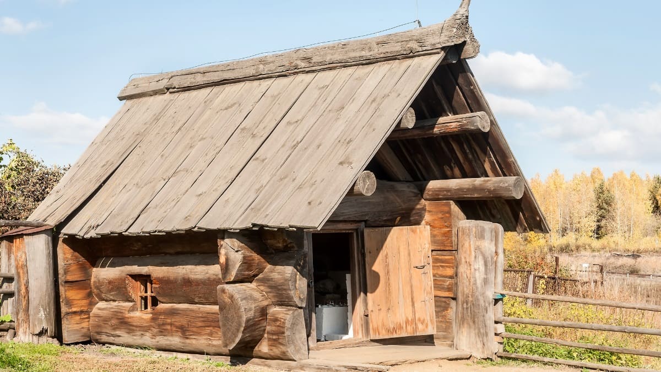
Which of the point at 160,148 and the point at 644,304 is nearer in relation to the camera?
the point at 644,304

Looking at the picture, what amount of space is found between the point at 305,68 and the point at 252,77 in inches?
45.1

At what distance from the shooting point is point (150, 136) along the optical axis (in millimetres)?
12219

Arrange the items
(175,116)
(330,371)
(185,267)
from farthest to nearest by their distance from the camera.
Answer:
(175,116), (185,267), (330,371)

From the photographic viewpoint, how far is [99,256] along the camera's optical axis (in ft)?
37.8

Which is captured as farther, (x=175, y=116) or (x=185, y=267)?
(x=175, y=116)

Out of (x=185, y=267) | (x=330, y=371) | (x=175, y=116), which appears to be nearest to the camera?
(x=330, y=371)

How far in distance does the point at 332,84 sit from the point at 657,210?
2181 inches

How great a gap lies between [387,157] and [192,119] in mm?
3241

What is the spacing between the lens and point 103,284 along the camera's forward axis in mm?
11234

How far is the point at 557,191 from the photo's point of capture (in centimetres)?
6788

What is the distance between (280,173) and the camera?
9.16 m

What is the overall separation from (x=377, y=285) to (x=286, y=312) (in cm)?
242

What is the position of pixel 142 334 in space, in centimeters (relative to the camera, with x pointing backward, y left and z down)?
(-1065, 274, 216)

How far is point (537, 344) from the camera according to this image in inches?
437

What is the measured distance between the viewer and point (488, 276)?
10711mm

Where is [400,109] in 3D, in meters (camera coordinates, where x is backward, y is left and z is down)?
(-8.91, -0.86, -0.93)

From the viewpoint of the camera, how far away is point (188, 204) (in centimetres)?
966

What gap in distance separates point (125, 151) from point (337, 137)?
4697 mm

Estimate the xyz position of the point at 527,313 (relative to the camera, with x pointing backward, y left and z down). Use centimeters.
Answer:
(-1293, -348, 225)

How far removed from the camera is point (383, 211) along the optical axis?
1118 centimetres

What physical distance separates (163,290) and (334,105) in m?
3.54

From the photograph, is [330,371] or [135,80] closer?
[330,371]
